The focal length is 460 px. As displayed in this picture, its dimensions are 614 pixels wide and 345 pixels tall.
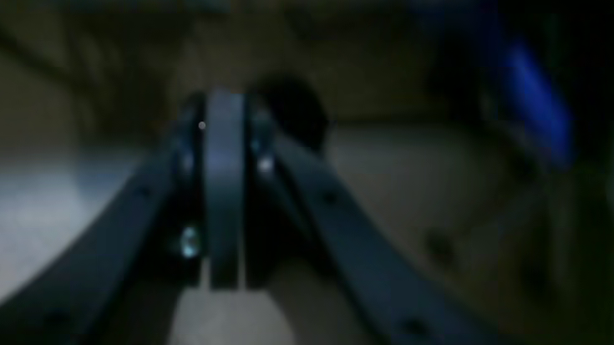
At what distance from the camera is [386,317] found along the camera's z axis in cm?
6.1

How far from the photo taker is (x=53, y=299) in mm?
55

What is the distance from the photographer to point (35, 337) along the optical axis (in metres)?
0.049

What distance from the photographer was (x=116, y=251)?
65 millimetres

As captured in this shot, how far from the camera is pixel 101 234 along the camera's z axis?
0.068m

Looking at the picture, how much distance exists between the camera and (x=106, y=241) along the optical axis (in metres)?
0.066
